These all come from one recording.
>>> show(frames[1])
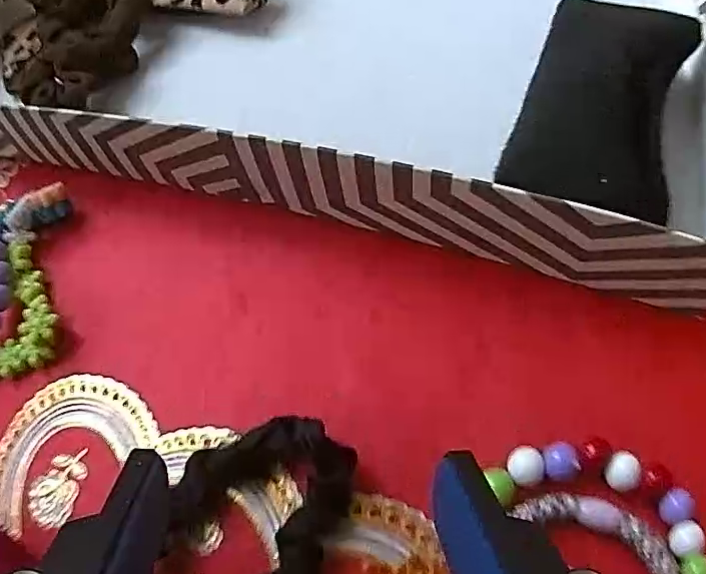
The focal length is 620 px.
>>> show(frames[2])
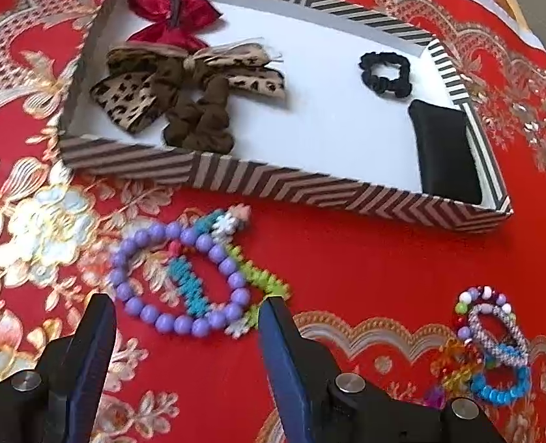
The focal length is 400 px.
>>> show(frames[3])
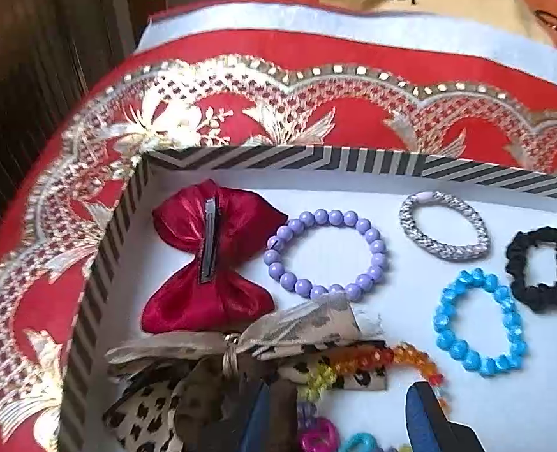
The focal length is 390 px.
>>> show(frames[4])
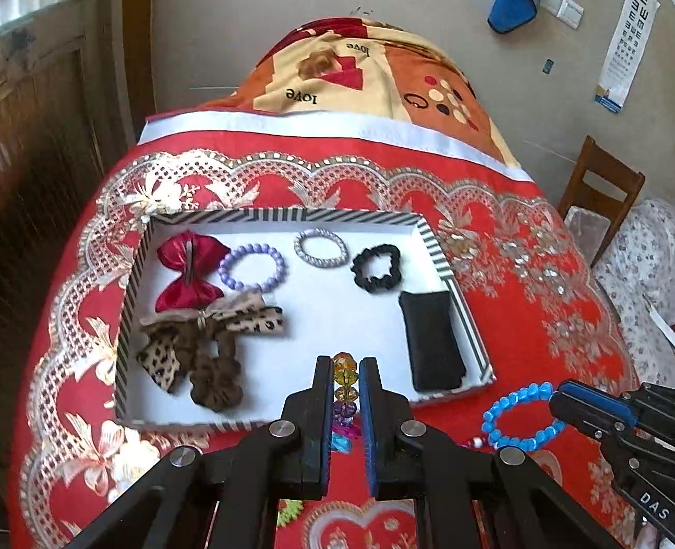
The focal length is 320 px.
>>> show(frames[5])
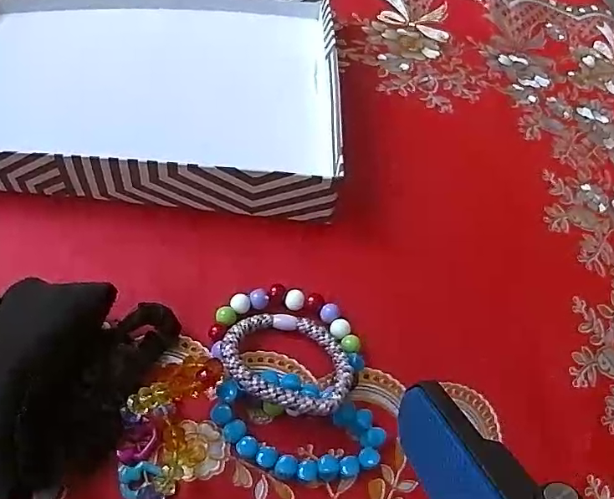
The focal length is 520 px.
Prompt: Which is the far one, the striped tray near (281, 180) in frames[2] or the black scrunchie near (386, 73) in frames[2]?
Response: the black scrunchie

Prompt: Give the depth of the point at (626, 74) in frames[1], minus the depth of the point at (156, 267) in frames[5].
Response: -85 millimetres

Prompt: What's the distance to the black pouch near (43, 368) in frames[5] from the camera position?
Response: 179 millimetres

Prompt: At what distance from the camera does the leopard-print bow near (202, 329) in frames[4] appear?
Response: 259 millimetres

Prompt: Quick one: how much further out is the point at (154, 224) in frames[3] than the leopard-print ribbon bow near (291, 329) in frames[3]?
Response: 73 millimetres

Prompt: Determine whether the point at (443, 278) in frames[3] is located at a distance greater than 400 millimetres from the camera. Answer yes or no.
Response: no

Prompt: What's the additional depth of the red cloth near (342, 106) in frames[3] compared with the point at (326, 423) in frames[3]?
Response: 141 millimetres

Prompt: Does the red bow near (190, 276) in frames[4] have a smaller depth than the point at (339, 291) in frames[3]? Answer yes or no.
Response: no

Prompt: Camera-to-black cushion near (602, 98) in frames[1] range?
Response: 166 millimetres

